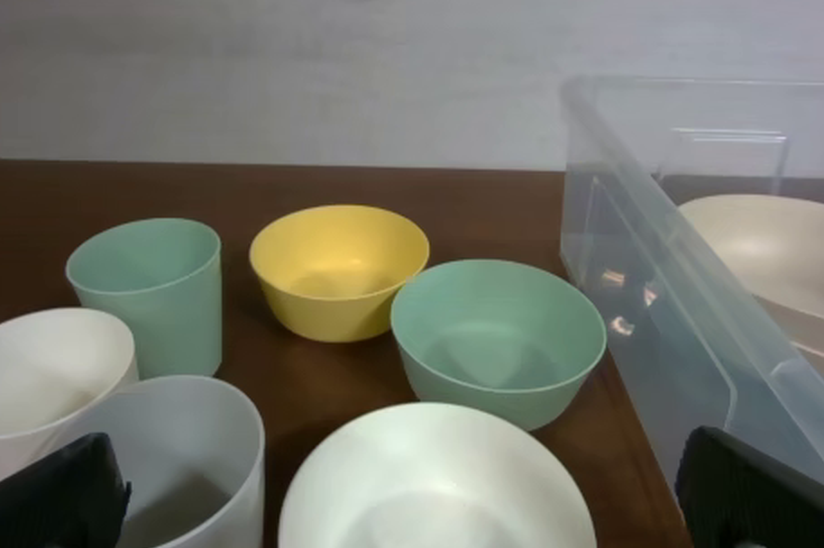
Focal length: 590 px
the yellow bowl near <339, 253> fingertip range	35.7 centimetres
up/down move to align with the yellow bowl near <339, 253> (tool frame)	down: 12.3 centimetres
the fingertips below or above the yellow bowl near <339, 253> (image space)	below
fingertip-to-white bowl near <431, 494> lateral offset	right: 1.2 centimetres
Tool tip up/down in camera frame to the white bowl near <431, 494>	down
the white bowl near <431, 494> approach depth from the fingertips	12.6 centimetres
